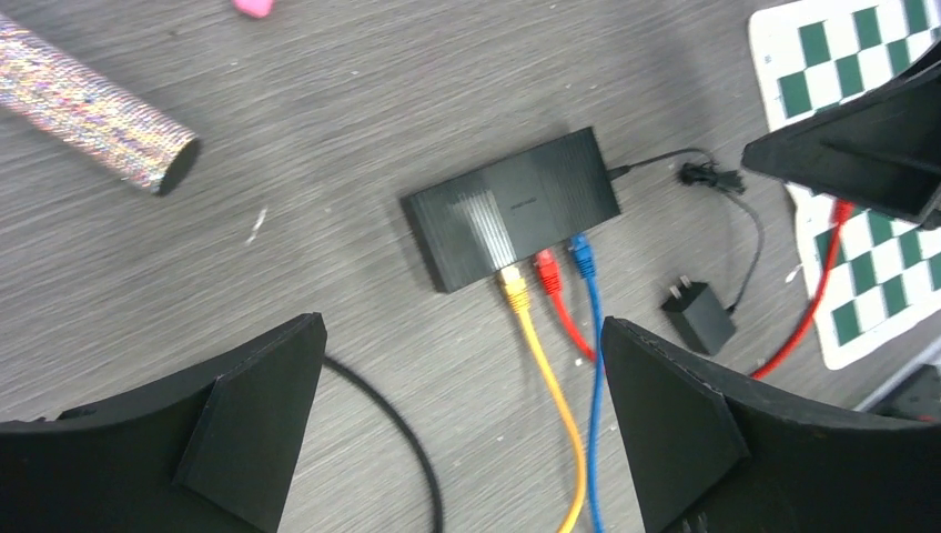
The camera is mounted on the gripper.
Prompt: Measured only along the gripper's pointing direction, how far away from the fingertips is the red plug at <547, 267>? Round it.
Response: 13 cm

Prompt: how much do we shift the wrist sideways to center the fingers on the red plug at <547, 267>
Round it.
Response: right by 6 cm

